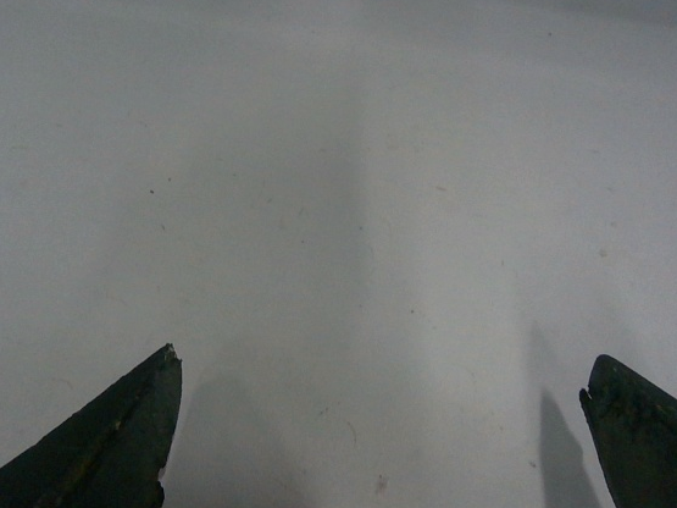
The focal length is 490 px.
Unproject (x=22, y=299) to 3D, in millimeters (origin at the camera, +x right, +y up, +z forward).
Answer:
(-76, -11, 118)

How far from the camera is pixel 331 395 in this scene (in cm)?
11.1

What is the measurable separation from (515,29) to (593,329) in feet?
0.436

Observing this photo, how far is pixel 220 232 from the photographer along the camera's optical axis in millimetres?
133

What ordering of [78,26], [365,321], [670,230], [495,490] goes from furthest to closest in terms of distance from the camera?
[78,26] > [670,230] > [365,321] > [495,490]

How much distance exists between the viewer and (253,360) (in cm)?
11.4

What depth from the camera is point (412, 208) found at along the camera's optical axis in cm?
14.3

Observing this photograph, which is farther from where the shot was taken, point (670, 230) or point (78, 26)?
point (78, 26)

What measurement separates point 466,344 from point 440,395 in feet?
0.049

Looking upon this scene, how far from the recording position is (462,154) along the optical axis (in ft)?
0.516

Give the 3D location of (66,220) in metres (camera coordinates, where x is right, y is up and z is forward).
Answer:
(-0.073, 0.009, 0.131)

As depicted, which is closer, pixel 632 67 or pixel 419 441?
pixel 419 441

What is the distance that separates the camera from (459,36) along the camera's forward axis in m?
0.193

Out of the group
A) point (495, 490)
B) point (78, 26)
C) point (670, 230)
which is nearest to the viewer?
point (495, 490)

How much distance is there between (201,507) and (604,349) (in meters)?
0.101

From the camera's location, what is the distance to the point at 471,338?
12.1cm

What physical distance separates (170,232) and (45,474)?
0.076 metres

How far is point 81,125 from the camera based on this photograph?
0.150 meters

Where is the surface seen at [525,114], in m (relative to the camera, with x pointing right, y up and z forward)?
(0.065, 0.049, 0.171)

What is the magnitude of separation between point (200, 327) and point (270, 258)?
0.084 ft

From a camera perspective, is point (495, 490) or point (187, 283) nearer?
point (495, 490)

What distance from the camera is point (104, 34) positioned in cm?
17.4

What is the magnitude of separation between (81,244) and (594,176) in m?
0.154
